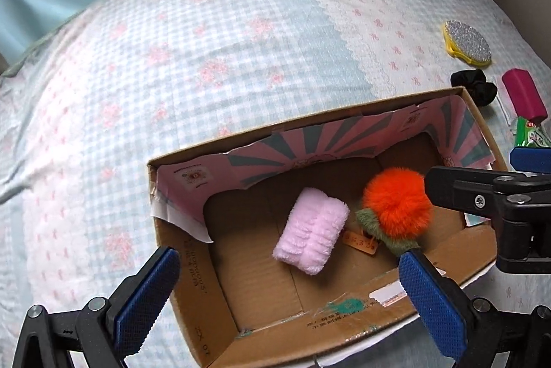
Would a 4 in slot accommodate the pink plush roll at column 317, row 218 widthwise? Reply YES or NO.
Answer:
YES
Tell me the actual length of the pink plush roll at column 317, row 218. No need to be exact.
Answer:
about 3 in
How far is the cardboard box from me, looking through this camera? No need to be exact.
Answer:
about 10 in
